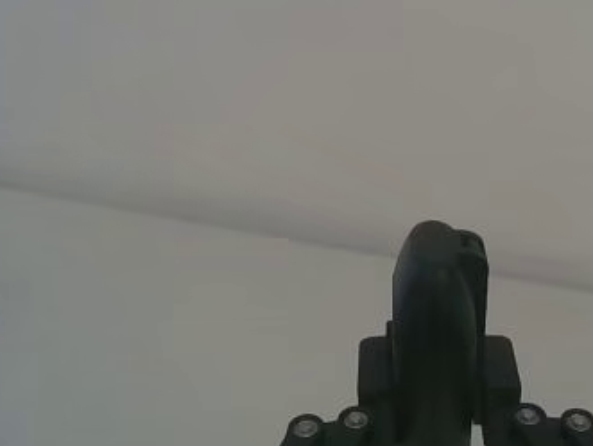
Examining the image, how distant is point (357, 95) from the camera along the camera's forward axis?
0.458 meters

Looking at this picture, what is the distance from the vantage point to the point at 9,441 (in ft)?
1.062

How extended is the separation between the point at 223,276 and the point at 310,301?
58 millimetres

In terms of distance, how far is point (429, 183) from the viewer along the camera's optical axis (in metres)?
0.466

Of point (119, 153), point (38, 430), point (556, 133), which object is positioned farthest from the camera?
point (119, 153)

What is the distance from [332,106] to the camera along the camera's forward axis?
0.470 meters

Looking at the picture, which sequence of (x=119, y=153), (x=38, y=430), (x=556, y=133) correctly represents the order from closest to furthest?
(x=38, y=430)
(x=556, y=133)
(x=119, y=153)

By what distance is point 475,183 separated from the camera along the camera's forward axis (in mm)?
452

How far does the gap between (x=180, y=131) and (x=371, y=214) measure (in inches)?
6.09

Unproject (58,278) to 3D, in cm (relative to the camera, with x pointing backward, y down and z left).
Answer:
(-42.9, 3.2, 13.4)

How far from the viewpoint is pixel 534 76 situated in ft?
1.316

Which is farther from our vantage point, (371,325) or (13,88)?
(13,88)

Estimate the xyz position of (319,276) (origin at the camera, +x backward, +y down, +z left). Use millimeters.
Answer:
(-408, 31, -14)

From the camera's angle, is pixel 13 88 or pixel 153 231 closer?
pixel 153 231

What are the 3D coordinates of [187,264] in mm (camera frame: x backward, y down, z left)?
(-429, 24, 62)

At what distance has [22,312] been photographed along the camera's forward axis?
1.330 ft

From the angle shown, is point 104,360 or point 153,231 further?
point 153,231

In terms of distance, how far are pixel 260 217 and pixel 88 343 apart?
0.627 feet

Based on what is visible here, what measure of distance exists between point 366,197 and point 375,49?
0.349ft

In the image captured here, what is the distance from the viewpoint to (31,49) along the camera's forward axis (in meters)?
0.555

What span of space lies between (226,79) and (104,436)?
26.2 cm

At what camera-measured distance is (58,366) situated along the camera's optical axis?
363mm

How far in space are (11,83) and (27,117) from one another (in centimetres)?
2.8
